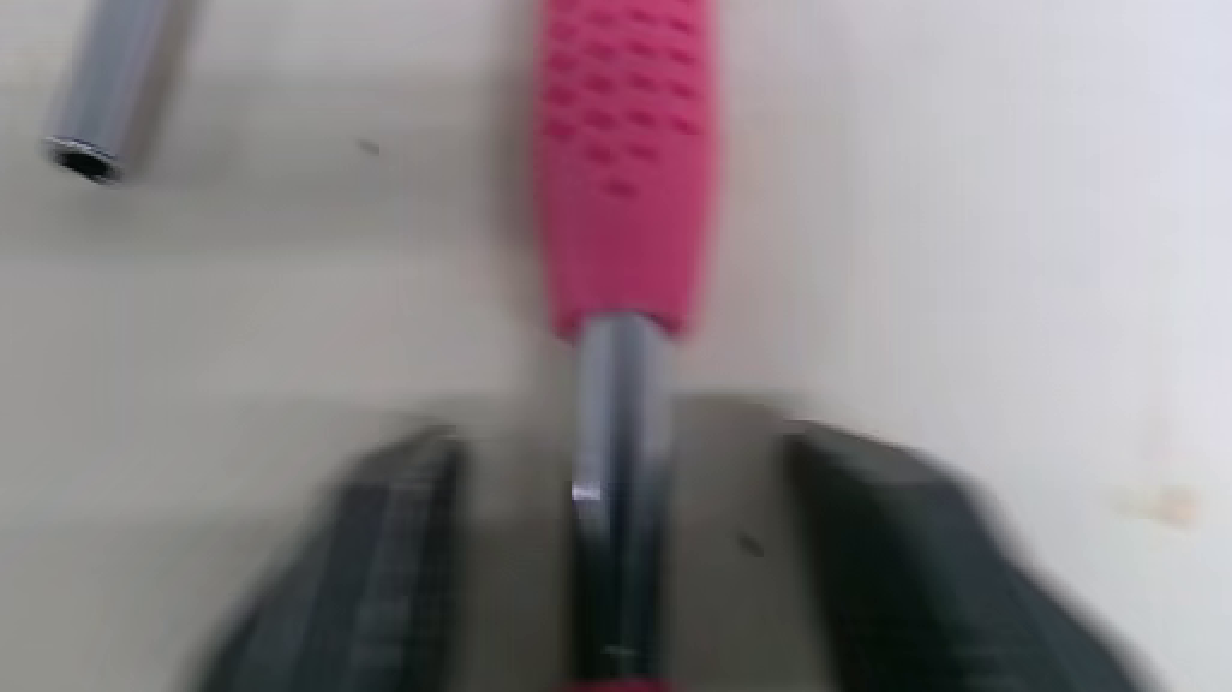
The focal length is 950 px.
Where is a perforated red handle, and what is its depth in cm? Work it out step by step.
Pixel: (625, 104)
Edges: (541, 80), (709, 80)
Size in pixels = 709 - 541 = 168 px
True size ≈ 1.8 cm
Depth = focal length * true size / size in pixels = 950 * 1.8 / 168 = 10.2 cm
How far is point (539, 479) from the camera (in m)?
0.104
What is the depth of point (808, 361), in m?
0.106
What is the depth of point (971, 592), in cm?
6.6
